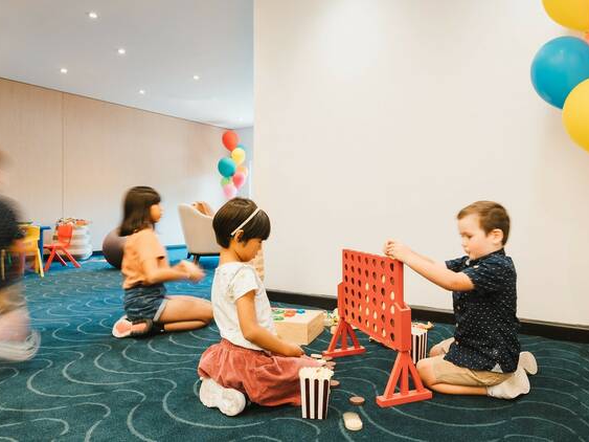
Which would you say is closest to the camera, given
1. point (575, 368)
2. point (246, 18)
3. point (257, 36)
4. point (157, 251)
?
point (575, 368)

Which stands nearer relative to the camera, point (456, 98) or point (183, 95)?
point (456, 98)

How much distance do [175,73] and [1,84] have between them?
2762mm

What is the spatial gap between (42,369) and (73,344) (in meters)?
0.44

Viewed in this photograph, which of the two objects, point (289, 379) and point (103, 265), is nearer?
point (289, 379)

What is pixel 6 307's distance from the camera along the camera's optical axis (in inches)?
94.3

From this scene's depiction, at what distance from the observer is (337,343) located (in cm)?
261

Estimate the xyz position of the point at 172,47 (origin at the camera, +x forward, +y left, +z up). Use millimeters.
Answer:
(5663, 1545, 2198)

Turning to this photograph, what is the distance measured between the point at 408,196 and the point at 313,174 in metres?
0.87

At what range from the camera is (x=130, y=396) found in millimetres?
1910

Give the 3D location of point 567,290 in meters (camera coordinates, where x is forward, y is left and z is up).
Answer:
(2.66, -1.71, -0.44)

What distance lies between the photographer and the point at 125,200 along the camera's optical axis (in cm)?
286

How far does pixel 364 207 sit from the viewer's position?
3.42m

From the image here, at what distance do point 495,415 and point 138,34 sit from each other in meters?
5.27

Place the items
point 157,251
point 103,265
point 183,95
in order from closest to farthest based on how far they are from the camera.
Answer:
point 157,251 < point 103,265 < point 183,95

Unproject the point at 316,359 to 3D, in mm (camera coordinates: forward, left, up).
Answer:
(2093, -107, -662)

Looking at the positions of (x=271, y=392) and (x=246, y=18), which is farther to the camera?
(x=246, y=18)

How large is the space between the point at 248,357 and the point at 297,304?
203cm

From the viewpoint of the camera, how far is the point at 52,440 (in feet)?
5.09

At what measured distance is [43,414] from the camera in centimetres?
176

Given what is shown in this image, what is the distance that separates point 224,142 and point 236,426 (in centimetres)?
784

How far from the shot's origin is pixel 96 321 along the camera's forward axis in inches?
130

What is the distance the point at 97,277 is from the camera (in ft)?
18.2
